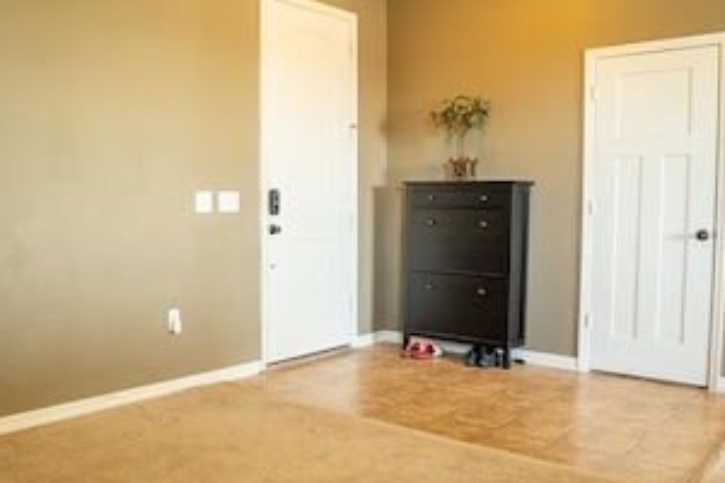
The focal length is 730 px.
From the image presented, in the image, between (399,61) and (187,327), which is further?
(399,61)

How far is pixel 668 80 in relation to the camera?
4.71 metres

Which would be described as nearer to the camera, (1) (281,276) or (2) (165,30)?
(2) (165,30)

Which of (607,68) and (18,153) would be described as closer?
(18,153)

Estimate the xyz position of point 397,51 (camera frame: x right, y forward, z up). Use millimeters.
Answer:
(239, 5714, 1458)

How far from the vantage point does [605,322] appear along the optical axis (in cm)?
498

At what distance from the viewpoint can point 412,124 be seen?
5678mm

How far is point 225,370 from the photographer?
4.41m

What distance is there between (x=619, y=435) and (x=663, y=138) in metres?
1.98

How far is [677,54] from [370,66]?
2.05 metres

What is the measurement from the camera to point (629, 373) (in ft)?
16.1

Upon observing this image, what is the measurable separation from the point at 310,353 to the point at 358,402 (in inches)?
44.6

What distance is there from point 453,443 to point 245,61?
259 cm

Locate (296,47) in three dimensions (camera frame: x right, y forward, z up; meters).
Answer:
(-0.47, 4.89, 1.31)

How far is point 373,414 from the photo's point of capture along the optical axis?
383 centimetres

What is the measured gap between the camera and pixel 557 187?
202 inches

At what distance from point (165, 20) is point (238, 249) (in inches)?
56.0

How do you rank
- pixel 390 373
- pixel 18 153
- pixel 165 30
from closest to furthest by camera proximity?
pixel 18 153 < pixel 165 30 < pixel 390 373

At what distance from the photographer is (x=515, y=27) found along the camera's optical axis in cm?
518

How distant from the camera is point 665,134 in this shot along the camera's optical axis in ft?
15.6

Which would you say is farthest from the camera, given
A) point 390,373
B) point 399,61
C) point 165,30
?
point 399,61

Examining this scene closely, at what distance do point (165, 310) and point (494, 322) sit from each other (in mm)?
2236

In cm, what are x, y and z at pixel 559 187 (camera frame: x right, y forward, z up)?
(128, 512, 36)
